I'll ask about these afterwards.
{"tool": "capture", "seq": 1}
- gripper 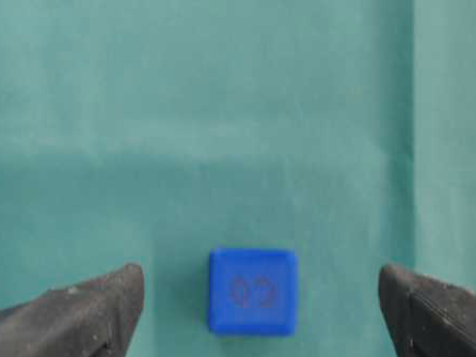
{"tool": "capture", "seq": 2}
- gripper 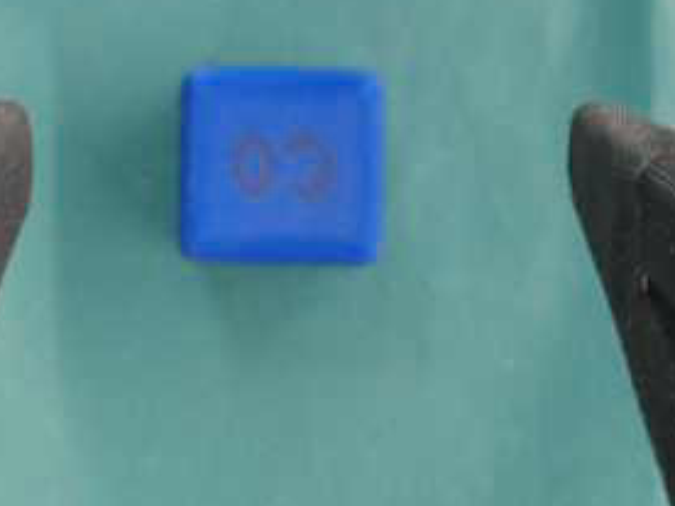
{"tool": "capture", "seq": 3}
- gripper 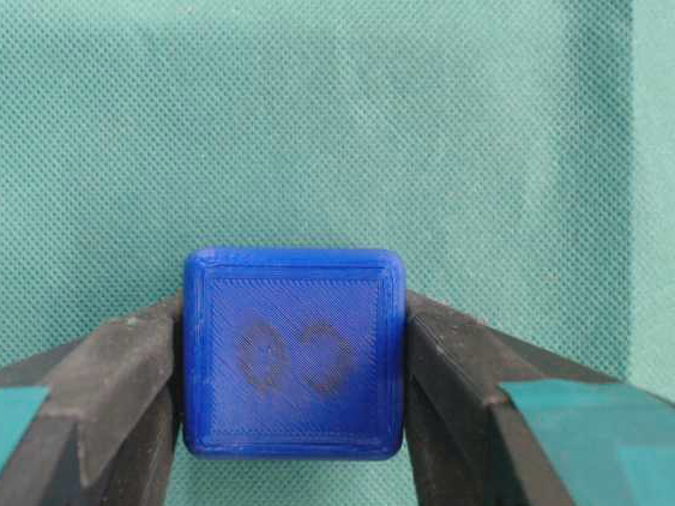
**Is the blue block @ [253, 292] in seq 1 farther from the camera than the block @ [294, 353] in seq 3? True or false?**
True.

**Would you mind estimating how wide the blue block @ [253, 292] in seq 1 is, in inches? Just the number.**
1.6

